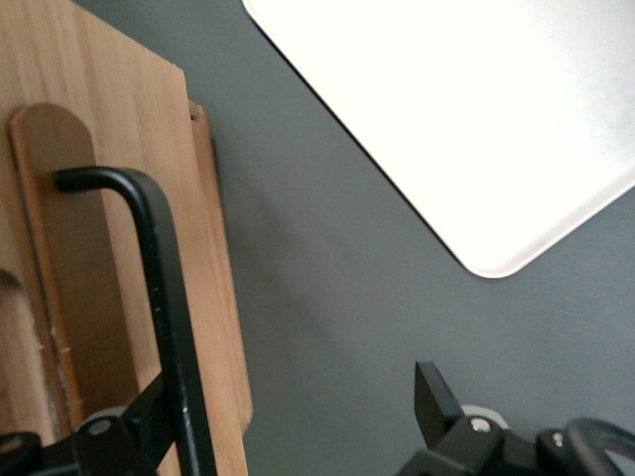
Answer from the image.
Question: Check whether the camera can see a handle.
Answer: yes

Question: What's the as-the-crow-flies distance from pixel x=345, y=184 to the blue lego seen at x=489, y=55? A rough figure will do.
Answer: not visible

